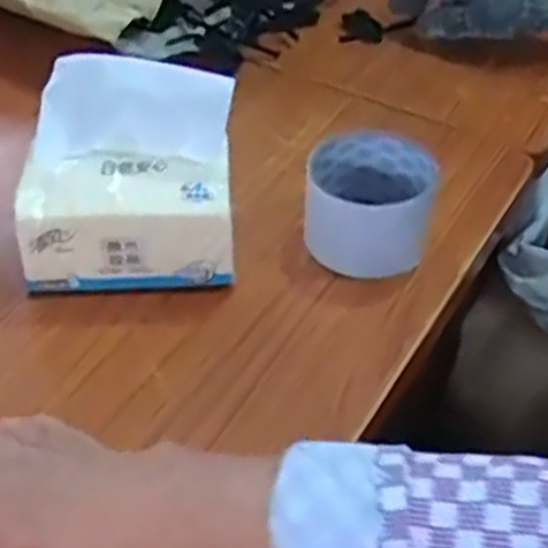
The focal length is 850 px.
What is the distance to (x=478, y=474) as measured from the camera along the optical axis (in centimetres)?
35.2

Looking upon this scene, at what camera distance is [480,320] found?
0.781m

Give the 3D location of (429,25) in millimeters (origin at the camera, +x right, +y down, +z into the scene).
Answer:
(146, -232, 789)

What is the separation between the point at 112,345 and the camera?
519mm

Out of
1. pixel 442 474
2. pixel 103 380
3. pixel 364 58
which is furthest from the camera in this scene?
pixel 364 58

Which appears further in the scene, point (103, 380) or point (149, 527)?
point (103, 380)

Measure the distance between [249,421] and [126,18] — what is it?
35.4 centimetres

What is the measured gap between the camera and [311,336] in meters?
0.526

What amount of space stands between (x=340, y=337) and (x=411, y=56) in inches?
13.11

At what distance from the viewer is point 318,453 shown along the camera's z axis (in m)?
0.372

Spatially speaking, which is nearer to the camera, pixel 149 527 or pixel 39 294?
pixel 149 527

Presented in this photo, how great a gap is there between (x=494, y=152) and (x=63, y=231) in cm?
35.2

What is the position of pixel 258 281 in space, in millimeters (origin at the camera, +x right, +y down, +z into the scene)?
(-10, 5, 552)

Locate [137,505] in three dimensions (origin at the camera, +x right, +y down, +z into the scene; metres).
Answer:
(-0.059, 0.100, 0.374)

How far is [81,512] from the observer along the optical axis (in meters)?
0.372

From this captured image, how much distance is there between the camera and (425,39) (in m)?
0.778

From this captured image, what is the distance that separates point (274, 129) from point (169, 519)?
1.268 feet

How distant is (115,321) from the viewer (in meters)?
0.530

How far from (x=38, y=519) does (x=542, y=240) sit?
49.6cm

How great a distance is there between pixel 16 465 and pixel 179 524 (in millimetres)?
78

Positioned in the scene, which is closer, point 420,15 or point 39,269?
point 39,269

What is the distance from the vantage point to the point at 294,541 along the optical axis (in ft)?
1.155

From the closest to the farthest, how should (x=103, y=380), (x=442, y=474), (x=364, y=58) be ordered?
(x=442, y=474) → (x=103, y=380) → (x=364, y=58)
